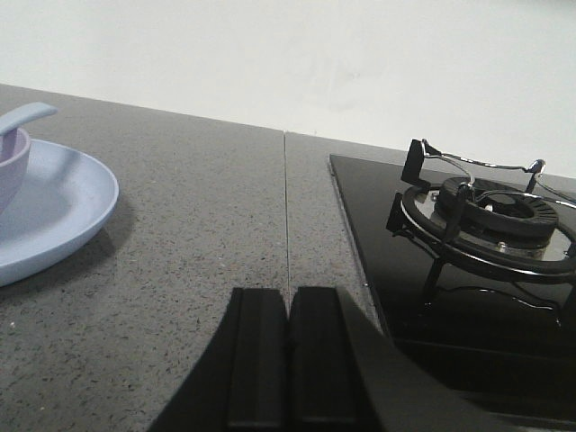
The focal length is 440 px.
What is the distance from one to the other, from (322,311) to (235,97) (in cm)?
61.6

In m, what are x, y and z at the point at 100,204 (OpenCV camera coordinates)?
(-0.144, 0.002, 0.344)

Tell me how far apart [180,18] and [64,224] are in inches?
16.35

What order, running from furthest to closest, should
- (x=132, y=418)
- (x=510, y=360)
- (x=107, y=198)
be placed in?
(x=107, y=198) → (x=510, y=360) → (x=132, y=418)

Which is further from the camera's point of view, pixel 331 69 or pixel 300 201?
pixel 331 69

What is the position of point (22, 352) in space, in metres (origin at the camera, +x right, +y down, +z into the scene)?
(-0.133, 0.076, 0.226)

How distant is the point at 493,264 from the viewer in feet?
1.24

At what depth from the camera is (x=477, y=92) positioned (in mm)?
681

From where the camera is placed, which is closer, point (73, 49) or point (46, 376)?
point (46, 376)

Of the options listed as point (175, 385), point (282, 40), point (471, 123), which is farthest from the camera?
point (471, 123)

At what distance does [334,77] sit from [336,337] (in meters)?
0.62

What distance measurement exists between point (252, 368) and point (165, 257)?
25.6 cm

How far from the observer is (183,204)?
0.40 metres

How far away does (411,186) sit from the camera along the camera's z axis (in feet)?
1.76

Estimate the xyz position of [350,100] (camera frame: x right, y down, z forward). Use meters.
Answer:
(0.095, -0.156, 0.684)

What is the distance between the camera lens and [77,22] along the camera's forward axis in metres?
0.64

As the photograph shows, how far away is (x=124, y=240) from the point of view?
1.094ft

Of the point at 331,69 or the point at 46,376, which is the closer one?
the point at 46,376

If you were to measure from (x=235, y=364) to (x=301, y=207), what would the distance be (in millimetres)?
363

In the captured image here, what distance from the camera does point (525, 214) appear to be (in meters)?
0.43

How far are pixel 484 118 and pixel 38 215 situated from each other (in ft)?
2.05

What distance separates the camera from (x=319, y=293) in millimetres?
105

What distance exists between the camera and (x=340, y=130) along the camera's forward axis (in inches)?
27.66
